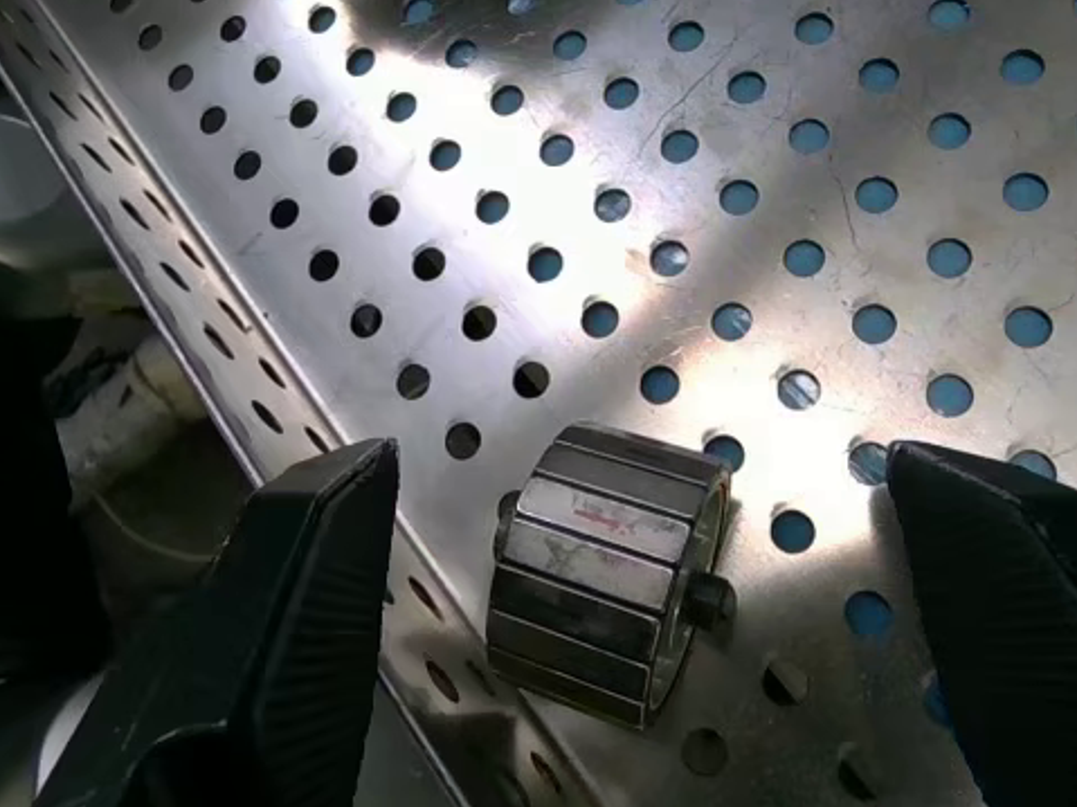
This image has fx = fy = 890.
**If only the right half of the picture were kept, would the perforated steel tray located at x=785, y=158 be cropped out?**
no

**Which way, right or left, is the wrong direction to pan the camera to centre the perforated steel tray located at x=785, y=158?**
left

